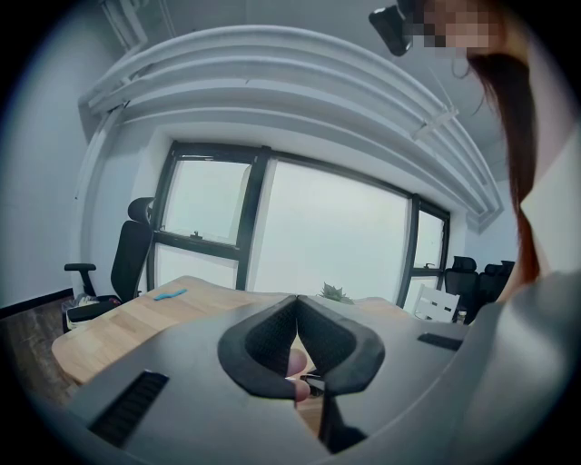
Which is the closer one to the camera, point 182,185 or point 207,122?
point 207,122

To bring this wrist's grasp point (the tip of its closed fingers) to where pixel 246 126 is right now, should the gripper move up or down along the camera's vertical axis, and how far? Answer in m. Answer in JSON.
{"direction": "up", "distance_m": 0.781}

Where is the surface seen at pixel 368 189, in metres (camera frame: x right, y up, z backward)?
(0.742, 0.413, -1.212)

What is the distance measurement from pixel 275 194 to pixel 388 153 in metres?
1.003

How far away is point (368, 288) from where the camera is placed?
3.985 ft

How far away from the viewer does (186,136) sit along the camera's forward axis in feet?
2.894

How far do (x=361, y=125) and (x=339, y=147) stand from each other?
11.67 inches

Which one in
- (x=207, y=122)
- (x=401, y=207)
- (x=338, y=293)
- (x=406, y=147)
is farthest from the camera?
(x=401, y=207)

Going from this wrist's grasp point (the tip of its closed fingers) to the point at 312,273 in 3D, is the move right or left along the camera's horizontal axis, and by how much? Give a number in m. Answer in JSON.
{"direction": "right", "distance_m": 0.169}

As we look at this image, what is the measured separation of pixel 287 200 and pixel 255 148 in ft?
1.727

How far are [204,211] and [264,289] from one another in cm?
83.7

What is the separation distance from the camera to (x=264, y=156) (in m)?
1.029

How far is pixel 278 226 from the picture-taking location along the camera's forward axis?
1118mm

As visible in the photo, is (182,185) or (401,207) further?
(401,207)

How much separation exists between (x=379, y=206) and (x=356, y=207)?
0.274 m

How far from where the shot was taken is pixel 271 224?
1.113 meters

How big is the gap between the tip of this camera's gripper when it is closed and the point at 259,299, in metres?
0.650

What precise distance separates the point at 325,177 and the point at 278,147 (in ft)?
1.587

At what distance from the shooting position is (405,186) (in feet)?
3.767

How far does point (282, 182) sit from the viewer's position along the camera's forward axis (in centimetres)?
112.2

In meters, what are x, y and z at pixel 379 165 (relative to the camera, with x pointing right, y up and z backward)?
(0.714, 0.542, -0.956)

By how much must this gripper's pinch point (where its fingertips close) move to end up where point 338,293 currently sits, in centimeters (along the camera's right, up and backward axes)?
(19.5, -22.3, -45.0)

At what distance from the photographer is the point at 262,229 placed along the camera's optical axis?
3.620ft

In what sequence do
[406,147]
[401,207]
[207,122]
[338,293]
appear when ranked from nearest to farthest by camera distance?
[338,293] → [207,122] → [406,147] → [401,207]

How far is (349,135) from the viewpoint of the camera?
85.8 cm

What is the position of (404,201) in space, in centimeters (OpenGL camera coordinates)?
(125.9, 34.1, -127.0)

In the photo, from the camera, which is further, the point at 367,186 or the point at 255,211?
the point at 367,186
